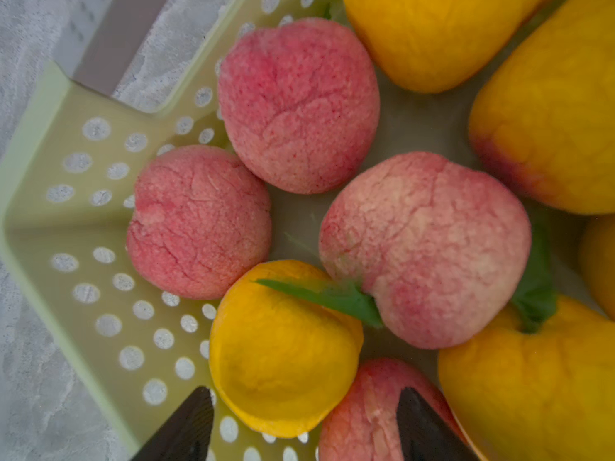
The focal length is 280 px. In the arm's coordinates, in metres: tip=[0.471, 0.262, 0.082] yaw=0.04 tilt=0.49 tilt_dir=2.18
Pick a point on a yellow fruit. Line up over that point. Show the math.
Yellow fruit: pixel (284, 348)
Spot straight below the gripper: (312, 395)
Gap right in the image ≈ -0.009 m
Gap up in the image ≈ 0.015 m
Image right, in the arm's axes = (cos(yaw), sin(yaw)) = (cos(0.04), sin(0.04)) = (0.999, 0.040)
Image up, in the arm's axes = (-sin(yaw), cos(yaw)) = (-0.040, 0.999)
Move = gap right × image right + gap up × image up = -0.009 × (0.999, 0.040) + 0.015 × (-0.040, 0.999) = (-0.010, 0.015) m
Target = tip + move = (0.471, 0.262) + (-0.010, 0.015) = (0.461, 0.277) m
Length of the move = √((-0.010)² + 0.015²) = 0.018 m
Lined up to begin with (within 0.02 m)? 0.018 < 0.02, so yes
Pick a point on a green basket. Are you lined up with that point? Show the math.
Green basket: pixel (69, 219)
Spot straight below the gripper: (312, 395)
Gap right in the image ≈ -0.102 m
Gap up in the image ≈ 0.057 m
Image right, in the arm's axes = (cos(yaw), sin(yaw)) = (cos(0.04), sin(0.04)) = (0.999, 0.040)
Image up, in the arm's axes = (-sin(yaw), cos(yaw)) = (-0.040, 0.999)
Move = gap right × image right + gap up × image up = -0.102 × (0.999, 0.040) + 0.057 × (-0.040, 0.999) = (-0.104, 0.053) m
Target = tip + move = (0.471, 0.262) + (-0.104, 0.053) = (0.367, 0.315) m
Length of the move = √((-0.104)² + 0.053²) = 0.117 m
Lined up (within 0.02 m)? 0.117 ≥ 0.02, so no
